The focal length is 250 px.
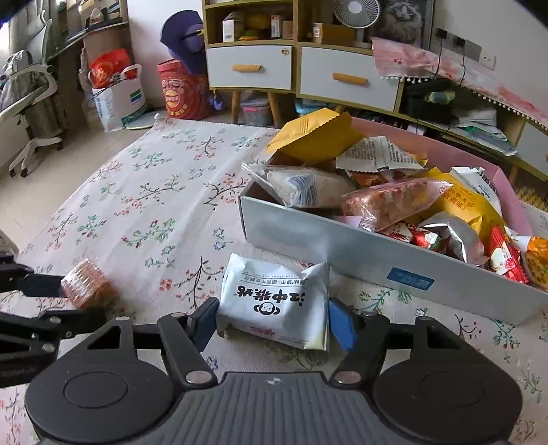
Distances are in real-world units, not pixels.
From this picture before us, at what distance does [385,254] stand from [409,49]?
930mm

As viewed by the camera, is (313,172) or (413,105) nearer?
(313,172)

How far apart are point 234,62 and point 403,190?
970 mm

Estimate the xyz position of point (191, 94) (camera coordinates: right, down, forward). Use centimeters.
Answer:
(-41.1, -72.8, 105.0)

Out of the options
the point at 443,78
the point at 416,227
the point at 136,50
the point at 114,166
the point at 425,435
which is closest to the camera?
the point at 425,435

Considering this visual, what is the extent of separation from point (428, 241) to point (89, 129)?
200.9 cm

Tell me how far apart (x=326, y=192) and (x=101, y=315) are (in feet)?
0.611

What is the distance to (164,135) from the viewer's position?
349mm

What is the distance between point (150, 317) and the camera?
15.8 cm

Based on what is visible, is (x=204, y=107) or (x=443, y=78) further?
(x=204, y=107)

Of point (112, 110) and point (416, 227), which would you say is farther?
point (112, 110)

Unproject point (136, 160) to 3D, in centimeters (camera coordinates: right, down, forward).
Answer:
(-19.4, -11.5, 30.4)

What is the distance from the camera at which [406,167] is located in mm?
187

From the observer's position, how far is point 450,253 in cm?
14.3

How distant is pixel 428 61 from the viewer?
59.2cm

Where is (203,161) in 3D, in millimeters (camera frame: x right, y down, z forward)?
(-87, -98, 289)

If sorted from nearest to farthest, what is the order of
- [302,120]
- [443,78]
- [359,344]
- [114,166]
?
1. [359,344]
2. [302,120]
3. [114,166]
4. [443,78]

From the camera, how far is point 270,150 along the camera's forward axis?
0.199 meters

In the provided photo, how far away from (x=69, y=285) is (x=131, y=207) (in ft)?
0.385

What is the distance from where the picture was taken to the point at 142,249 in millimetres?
199

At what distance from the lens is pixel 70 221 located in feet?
0.739

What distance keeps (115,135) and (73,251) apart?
140.4cm

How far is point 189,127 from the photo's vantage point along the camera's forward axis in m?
0.359
